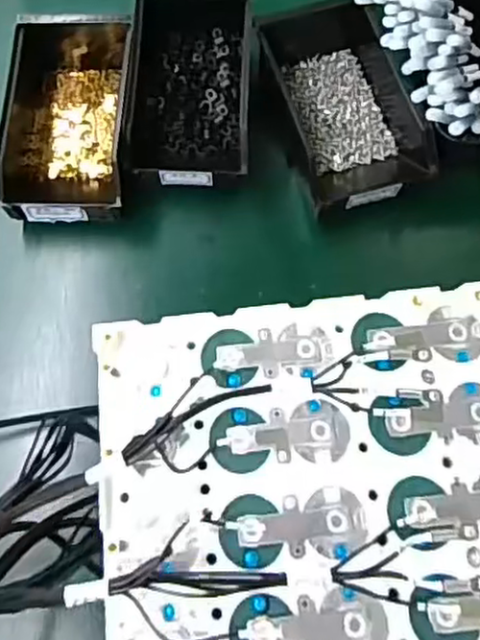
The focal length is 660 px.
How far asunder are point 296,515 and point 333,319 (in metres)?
0.102

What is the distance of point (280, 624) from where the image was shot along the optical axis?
35.8cm

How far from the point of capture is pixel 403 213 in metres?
0.590

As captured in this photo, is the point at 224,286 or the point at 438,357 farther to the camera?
the point at 224,286

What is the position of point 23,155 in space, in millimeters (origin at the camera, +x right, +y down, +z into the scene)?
(-193, -145, 562)

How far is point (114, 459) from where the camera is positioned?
369mm

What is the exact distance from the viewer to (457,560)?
0.366 metres

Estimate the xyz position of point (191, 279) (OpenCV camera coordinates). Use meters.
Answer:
(-0.041, -0.037, 0.554)

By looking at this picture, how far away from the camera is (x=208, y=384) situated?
377 millimetres

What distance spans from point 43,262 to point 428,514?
34.9cm

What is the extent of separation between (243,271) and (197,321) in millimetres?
175

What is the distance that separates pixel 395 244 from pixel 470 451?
23.9cm

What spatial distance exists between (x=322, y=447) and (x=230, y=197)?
266 mm

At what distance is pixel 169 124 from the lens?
567 millimetres

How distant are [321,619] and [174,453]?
100 mm

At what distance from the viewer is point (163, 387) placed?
1.265 feet

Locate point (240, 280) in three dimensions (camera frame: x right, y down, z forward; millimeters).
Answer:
(-1, -36, 555)

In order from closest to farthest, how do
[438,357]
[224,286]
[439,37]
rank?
[438,357], [439,37], [224,286]

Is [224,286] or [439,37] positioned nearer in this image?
[439,37]

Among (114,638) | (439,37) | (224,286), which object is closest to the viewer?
(114,638)

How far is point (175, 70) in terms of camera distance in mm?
571

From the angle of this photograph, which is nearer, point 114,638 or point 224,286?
point 114,638

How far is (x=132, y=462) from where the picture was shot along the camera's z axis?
1.199 feet
